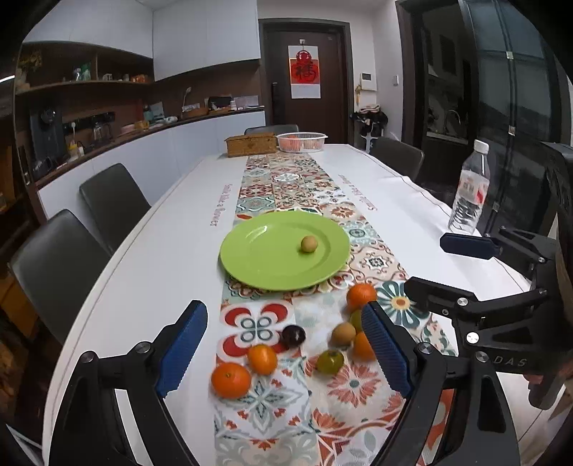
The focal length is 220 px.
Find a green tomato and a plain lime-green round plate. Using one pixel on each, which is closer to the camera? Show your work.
Green tomato: at (329, 363), depth: about 19.5 cm
Plain lime-green round plate: at (261, 253), depth: about 37.6 cm
Comparison: 19.5 < 37.6
Closer: green tomato
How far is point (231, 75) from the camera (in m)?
1.68
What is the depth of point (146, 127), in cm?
162.7
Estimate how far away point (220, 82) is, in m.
1.71
